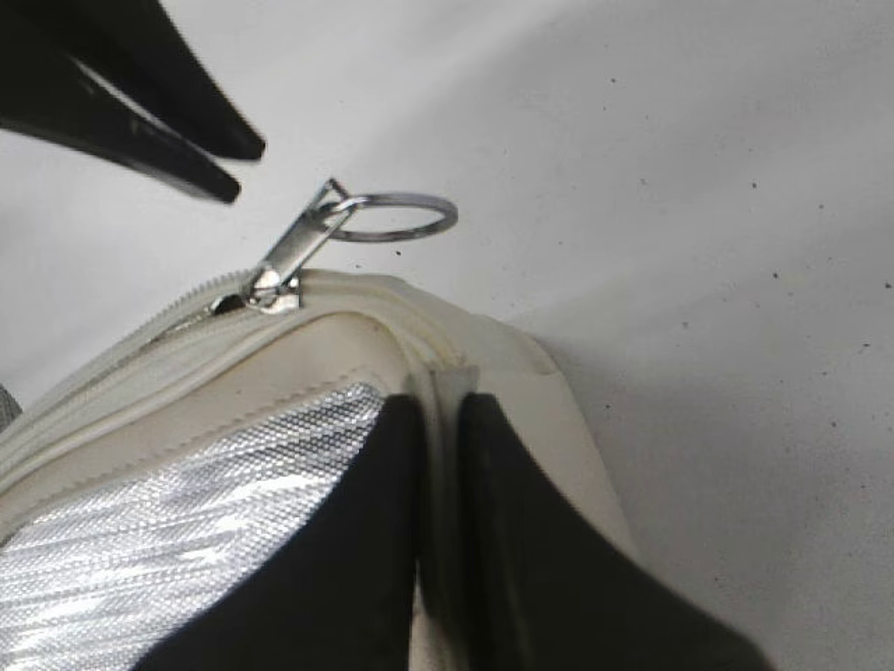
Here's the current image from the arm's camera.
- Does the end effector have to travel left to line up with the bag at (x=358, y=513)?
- yes
